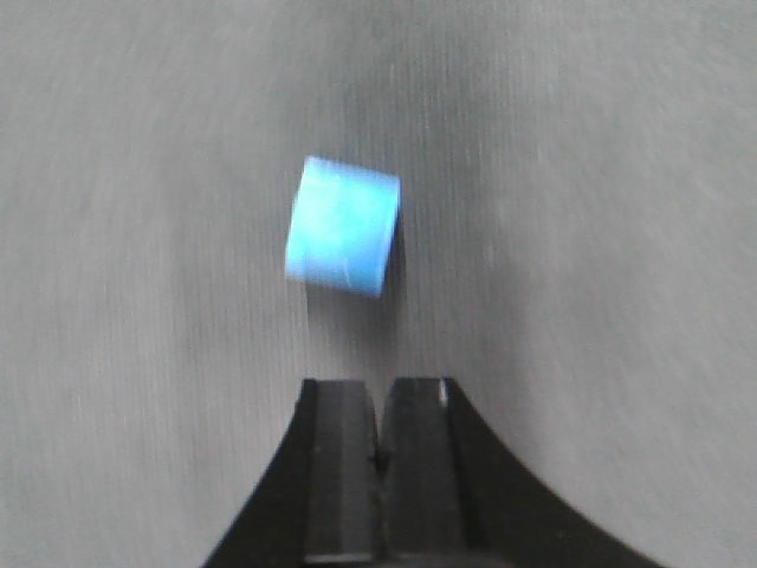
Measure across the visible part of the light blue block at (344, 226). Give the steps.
True size ≈ 3.4 cm
Opposite edges: (292, 215), (391, 237)
Apparent size = √((391 − 292)² + (237 − 215)²) = 101 px
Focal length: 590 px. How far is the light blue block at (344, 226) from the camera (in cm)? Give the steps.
Distance = focal length × true size ÷ apparent size = 590 × 3.4 ÷ 101 = 19.9 cm
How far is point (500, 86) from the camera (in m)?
0.209
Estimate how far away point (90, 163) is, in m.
0.216
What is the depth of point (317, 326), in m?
0.215
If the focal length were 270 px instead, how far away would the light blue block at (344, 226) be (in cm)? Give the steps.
Distance = focal length × true size ÷ apparent size = 270 × 3.4 ÷ 101 = 9.1 cm
